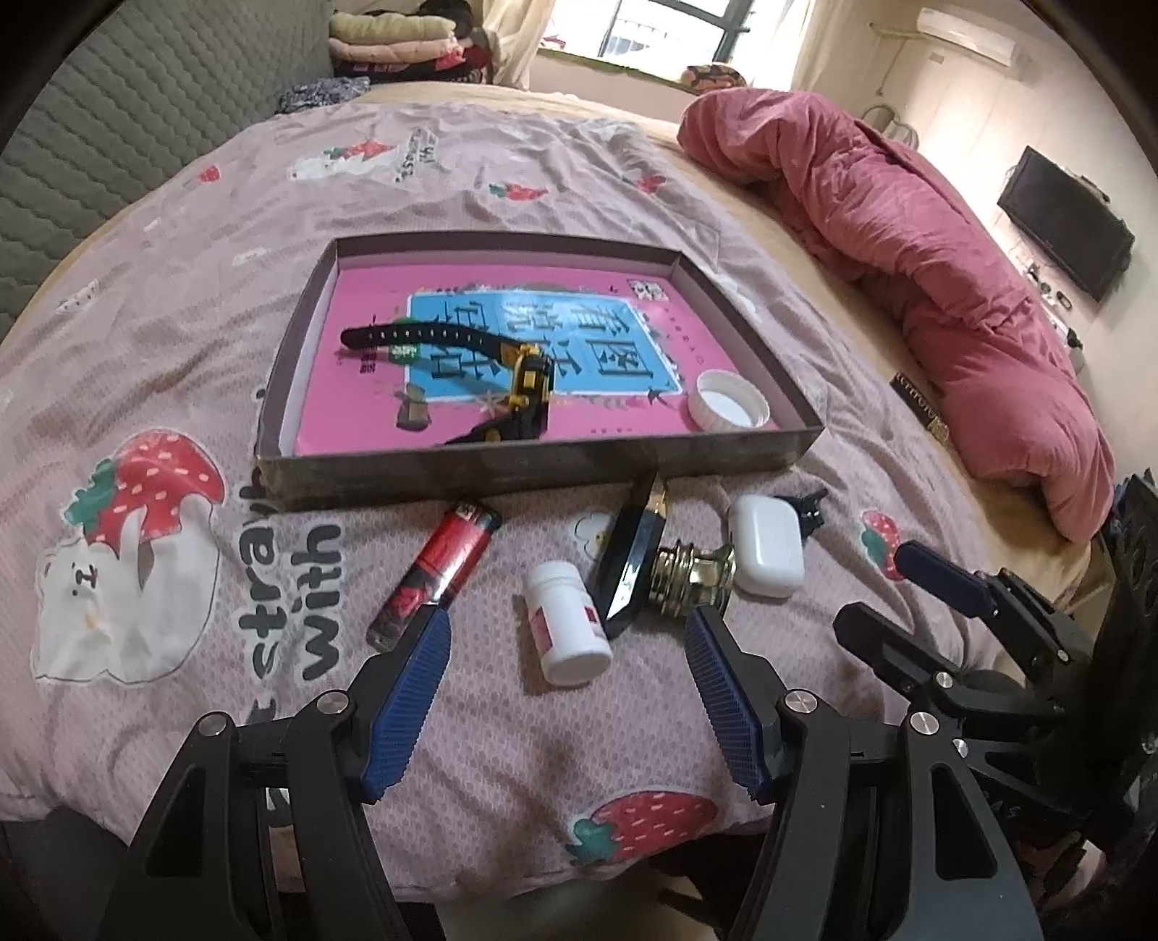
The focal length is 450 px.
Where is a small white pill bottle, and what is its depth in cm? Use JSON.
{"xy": [569, 635], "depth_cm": 16.0}
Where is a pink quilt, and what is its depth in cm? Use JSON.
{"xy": [862, 200], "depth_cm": 50.9}
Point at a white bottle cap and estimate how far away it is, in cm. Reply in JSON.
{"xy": [721, 403], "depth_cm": 26.7}
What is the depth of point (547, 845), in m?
0.14
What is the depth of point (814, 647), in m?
0.20
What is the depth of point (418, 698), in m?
0.09
